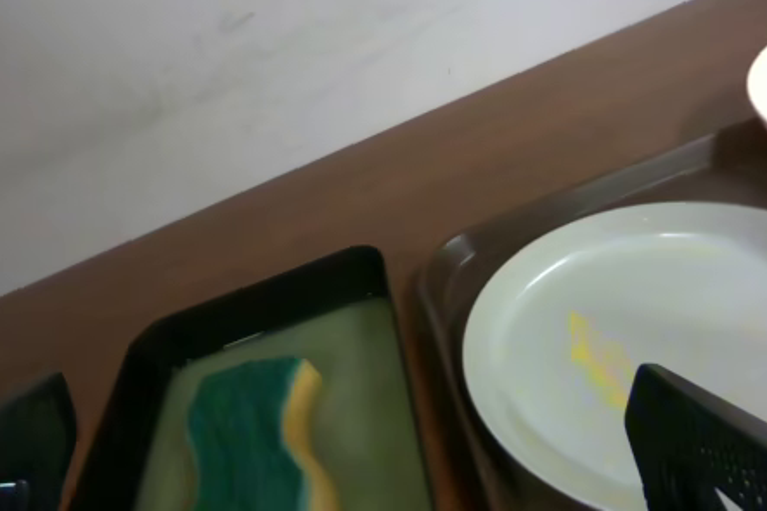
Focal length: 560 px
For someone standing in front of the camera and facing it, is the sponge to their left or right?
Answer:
Right.
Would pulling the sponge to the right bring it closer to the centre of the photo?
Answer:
Yes.
